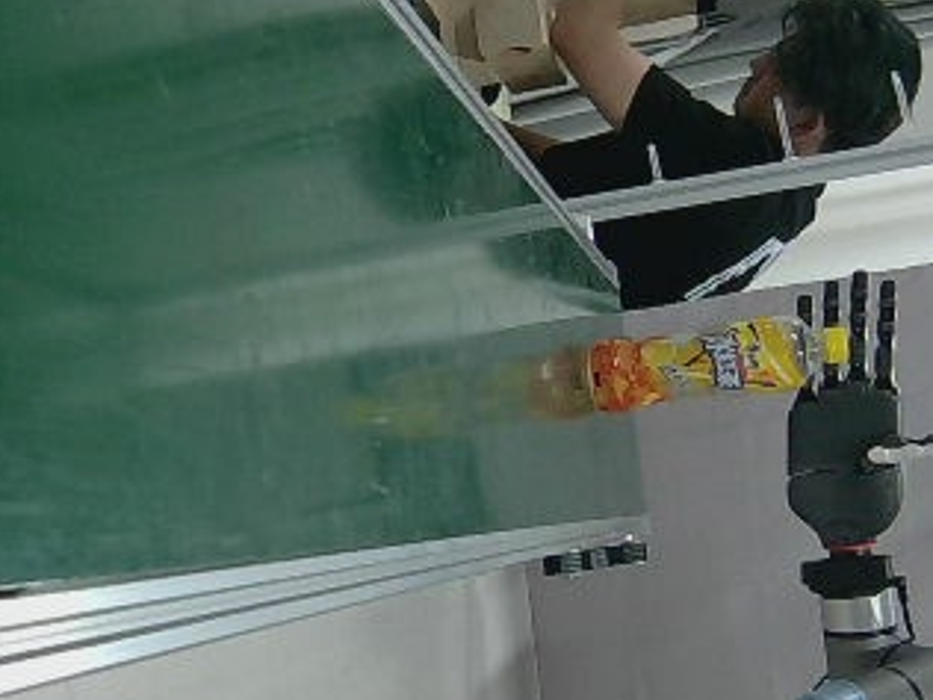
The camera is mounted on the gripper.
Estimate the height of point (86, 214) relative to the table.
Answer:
Approx. 0.0cm
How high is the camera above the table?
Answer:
Approx. 14.4cm
